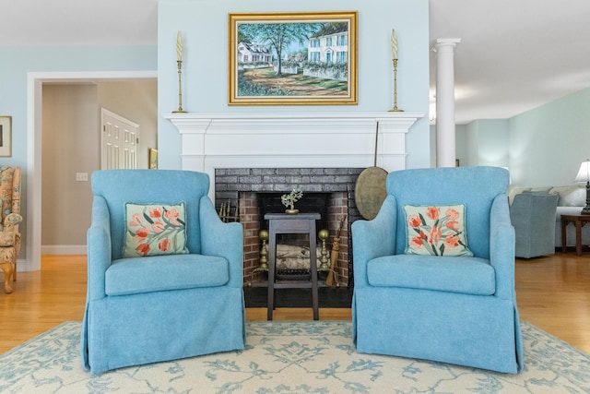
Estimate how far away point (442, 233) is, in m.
2.42
